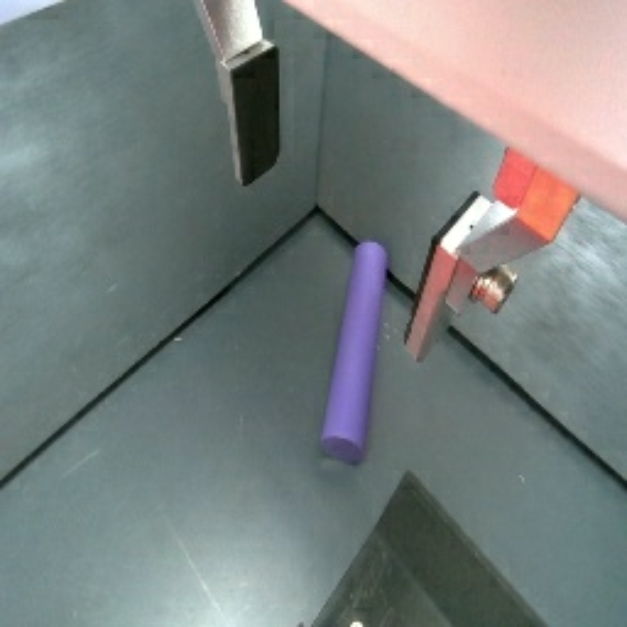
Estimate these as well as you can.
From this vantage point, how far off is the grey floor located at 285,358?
The z-distance from the camera to the grey floor located at 285,358 is 336 mm.

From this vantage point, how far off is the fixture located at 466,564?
The z-distance from the camera to the fixture located at 466,564 is 232 mm.

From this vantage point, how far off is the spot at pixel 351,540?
The z-distance from the camera to the spot at pixel 351,540 is 268 mm.

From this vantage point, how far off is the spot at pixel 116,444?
The z-distance from the camera to the spot at pixel 116,444 is 299 mm.

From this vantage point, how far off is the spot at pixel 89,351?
The z-distance from the camera to the spot at pixel 89,351 is 306 mm.

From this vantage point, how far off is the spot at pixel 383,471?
The z-distance from the camera to the spot at pixel 383,471 is 290 mm.

